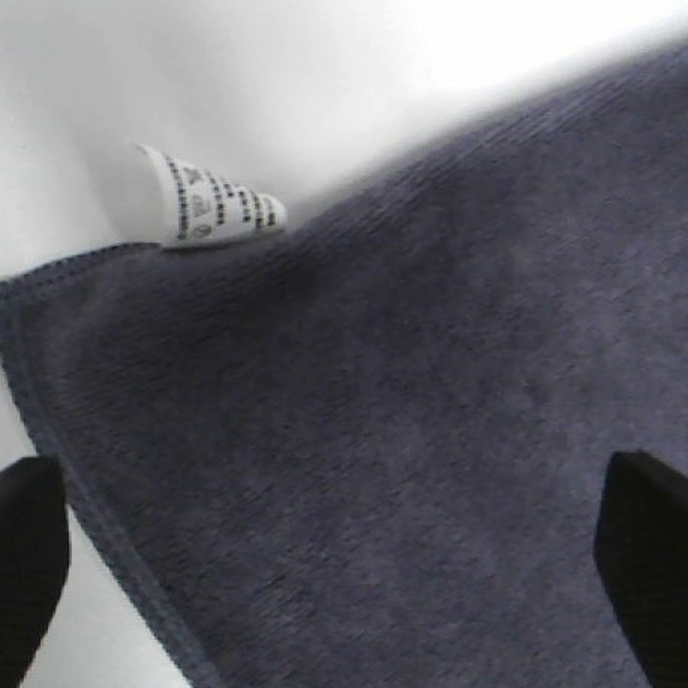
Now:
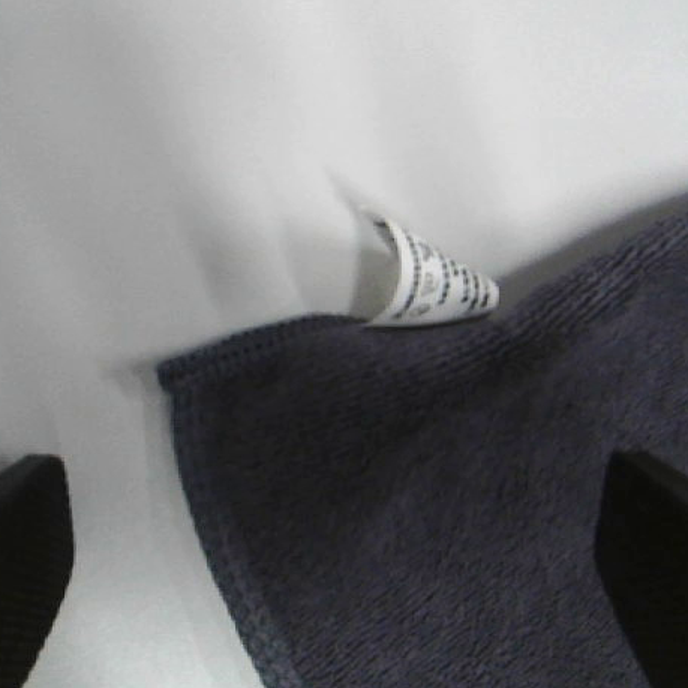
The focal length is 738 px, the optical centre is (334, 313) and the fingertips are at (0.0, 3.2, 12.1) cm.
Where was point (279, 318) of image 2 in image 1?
[93, 248]
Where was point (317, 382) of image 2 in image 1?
[113, 300]
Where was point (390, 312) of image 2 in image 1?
[172, 234]
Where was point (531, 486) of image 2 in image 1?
[361, 388]
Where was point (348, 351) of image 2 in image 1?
[140, 271]
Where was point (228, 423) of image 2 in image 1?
[45, 340]
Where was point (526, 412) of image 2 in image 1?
[341, 321]
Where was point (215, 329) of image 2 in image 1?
[27, 260]
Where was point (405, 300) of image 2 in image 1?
[178, 222]
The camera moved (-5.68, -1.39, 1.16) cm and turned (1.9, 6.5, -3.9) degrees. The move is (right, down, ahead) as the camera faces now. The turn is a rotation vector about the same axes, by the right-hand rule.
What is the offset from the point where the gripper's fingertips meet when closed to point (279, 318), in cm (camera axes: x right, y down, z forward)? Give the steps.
Match in image 1: (93, 248)
Lens distortion: small
With the camera's turn undone = (93, 248) rotated by (-1.9, -6.5, 3.9) degrees = (2, 250)
Shift in x = 2 - 279 = -277 px
Pixels from centre = 2 - 334 = -332 px
Depth = (focal length · move right - pixels from centre · move ahead) / shift = (738 · (-5.68) - (-332) · 1.16) / (-277) = (-4191.84 - (-385.12)) / (-277) = -3806.72 / (-277) = 13.7 cm
Right of the camera = (x - centre x) · depth / focal length = (279 - 334) · 13.7 / 738 = -1.0 cm
Down from the camera = (y - centre y) · depth / focal length = (318 - 313) · 13.7 / 738 = 0.1 cm
From the fingertips = (right, down, depth) - fingertips = (-1.0, 0.1, 13.7) - (0.0, 3.2, 12.1) = (-1.0, -3.1, 1.6) cm
Would the fingertips close on that exact spot? no
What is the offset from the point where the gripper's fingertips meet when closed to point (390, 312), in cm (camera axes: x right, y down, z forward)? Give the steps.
Match in image 1: (172, 234)
Lens distortion: small
With the camera's turn undone = (172, 234) rotated by (-1.9, -6.5, 3.9) degrees = (88, 243)
Shift in x = 88 - 390 = -302 px
Pixels from centre = 88 - 334 = -246 px
Depth = (focal length · move right - pixels from centre · move ahead) / shift = (738 · (-5.68) - (-246) · 1.16) / (-302) = (-4191.84 - (-285.36)) / (-302) = -3906.48 / (-302) = 12.9 cm
Right of the camera = (x - centre x) · depth / focal length = (390 - 334) · 12.9 / 738 = 1.0 cm
Down from the camera = (y - centre y) · depth / focal length = (312 - 313) · 12.9 / 738 = 0.0 cm
From the fingertips = (right, down, depth) - fingertips = (1.0, 0.0, 12.9) - (0.0, 3.2, 12.1) = (1.0, -3.2, 0.8) cm
Would the fingertips close on that exact spot? no
